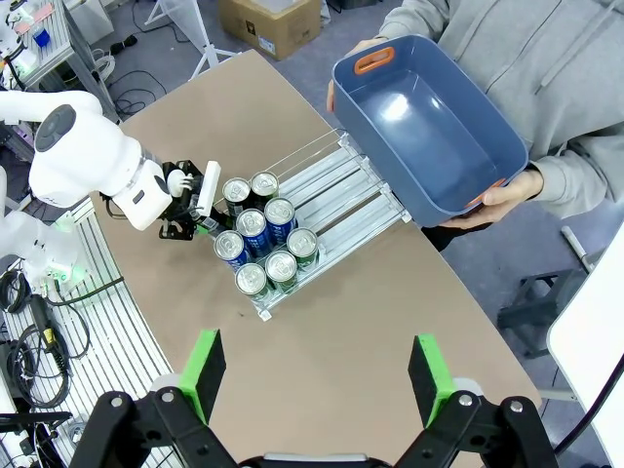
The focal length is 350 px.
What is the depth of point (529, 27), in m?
0.382
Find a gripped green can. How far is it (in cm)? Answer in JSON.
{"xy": [302, 243], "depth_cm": 57.8}
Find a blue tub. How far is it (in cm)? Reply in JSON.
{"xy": [434, 136], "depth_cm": 55.6}
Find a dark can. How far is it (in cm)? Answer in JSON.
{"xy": [250, 221], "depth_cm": 58.9}
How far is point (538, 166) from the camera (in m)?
0.458
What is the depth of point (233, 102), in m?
0.841
